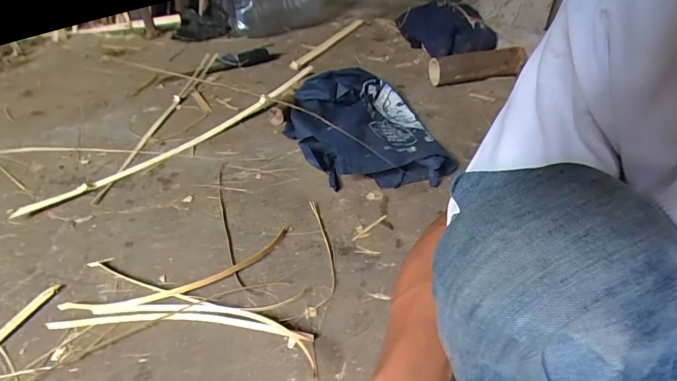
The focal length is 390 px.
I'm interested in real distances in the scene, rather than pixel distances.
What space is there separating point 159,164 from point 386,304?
61.0 centimetres

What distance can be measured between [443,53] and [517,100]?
937 millimetres

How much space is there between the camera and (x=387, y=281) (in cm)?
67.4

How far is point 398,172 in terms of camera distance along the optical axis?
0.846 metres

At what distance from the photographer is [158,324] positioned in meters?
0.620

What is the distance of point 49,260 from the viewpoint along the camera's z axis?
70.6 centimetres

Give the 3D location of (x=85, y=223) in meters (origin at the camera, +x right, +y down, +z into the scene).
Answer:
(-0.504, 0.066, 0.774)

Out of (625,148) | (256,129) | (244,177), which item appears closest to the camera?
(625,148)

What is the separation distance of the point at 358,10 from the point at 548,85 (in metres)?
1.445

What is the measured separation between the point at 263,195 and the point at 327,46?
27.78 inches

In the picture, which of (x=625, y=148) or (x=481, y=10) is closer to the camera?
(x=625, y=148)

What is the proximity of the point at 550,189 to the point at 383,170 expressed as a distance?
0.649 meters

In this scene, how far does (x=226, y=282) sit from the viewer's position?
0.661 m

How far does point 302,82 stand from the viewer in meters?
1.047

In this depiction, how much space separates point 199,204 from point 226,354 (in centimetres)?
34.2

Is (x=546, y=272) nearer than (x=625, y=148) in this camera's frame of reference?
Yes

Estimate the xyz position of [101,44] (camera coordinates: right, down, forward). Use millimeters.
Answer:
(-836, -516, 1375)

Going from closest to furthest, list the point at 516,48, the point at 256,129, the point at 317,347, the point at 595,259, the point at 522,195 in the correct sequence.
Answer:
the point at 595,259 → the point at 522,195 → the point at 317,347 → the point at 256,129 → the point at 516,48

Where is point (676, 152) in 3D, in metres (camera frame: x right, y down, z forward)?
(0.187, -0.021, 0.215)

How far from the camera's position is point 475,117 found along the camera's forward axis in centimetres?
102.2

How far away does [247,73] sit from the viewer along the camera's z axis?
1.185 metres

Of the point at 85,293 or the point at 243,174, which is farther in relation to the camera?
the point at 243,174

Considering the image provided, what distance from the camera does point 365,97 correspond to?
3.420 feet
